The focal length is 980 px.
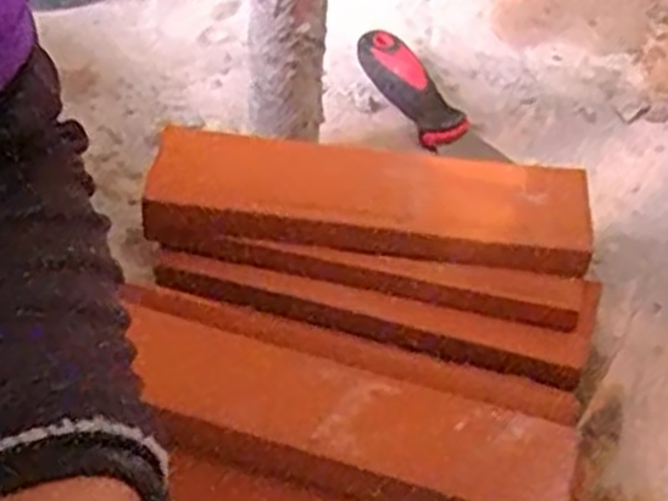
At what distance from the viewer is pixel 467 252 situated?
0.502 meters

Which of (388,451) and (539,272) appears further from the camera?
(539,272)

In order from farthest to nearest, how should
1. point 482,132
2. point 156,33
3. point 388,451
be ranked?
point 156,33
point 482,132
point 388,451

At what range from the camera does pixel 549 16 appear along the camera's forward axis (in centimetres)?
77.5

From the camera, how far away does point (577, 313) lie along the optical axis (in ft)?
1.642

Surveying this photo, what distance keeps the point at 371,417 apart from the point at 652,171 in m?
0.319

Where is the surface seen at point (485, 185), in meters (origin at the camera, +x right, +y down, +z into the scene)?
(0.079, -0.033, 0.513)

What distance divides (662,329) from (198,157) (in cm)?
28.0

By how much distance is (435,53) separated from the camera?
2.406 feet

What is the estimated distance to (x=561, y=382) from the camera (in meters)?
0.495

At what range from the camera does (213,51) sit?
72.8cm

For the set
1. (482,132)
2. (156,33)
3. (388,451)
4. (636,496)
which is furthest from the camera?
(156,33)

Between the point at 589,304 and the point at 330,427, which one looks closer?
the point at 330,427

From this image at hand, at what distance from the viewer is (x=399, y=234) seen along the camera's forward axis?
0.508 meters

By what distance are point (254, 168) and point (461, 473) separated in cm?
20.9

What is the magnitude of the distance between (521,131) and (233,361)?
1.031 ft

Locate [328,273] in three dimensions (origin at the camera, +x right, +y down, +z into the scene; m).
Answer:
(-0.003, 0.012, 0.515)

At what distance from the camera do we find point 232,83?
69.9 cm

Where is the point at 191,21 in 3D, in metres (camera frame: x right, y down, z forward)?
(-0.110, -0.176, 0.761)

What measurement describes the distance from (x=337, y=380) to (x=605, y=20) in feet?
1.456

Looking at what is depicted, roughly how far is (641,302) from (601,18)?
27.5cm

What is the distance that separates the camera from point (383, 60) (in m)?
0.685
